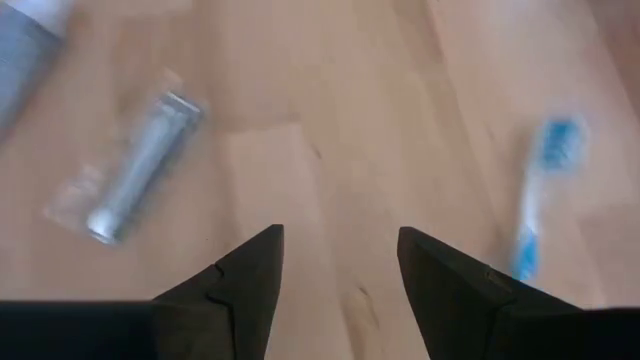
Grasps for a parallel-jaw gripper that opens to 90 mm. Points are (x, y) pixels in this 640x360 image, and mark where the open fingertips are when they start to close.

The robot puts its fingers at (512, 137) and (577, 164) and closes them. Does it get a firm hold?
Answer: Yes

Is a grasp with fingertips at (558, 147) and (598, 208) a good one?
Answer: No

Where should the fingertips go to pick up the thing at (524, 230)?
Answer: [[512, 159], [574, 174]]

